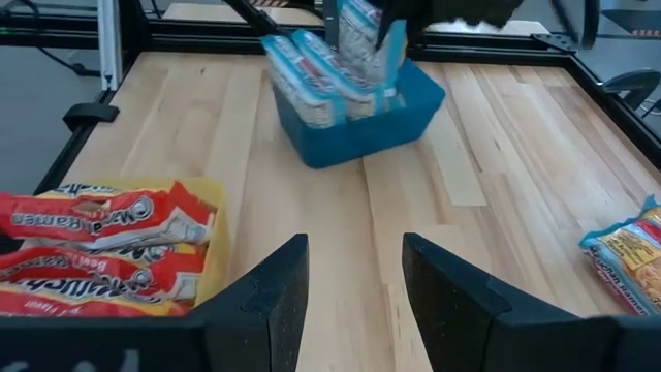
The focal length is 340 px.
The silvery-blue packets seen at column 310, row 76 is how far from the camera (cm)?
33.5

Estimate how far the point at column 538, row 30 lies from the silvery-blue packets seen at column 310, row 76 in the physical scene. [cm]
56.2

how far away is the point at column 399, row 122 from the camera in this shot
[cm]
38.0

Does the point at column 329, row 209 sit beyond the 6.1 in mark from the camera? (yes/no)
yes

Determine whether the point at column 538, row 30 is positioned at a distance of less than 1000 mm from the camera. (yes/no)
yes

